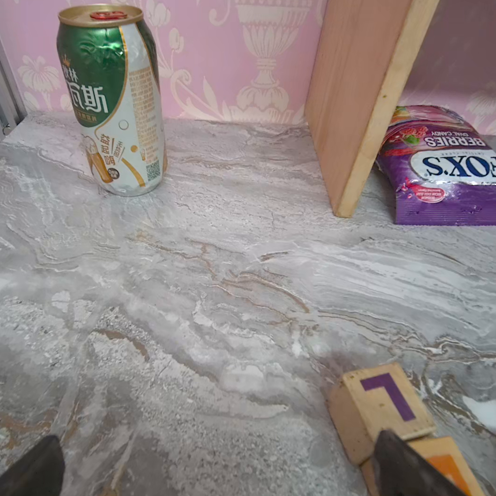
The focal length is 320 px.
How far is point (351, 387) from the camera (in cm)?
14.0
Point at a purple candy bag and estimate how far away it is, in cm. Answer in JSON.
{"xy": [456, 184], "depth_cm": 26.1}
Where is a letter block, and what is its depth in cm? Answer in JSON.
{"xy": [371, 403], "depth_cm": 13.6}
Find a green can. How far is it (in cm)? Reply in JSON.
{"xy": [106, 43], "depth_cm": 19.5}
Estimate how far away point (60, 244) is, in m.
0.23
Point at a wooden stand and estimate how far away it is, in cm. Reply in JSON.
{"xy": [375, 23], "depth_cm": 21.1}
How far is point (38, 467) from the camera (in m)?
0.08
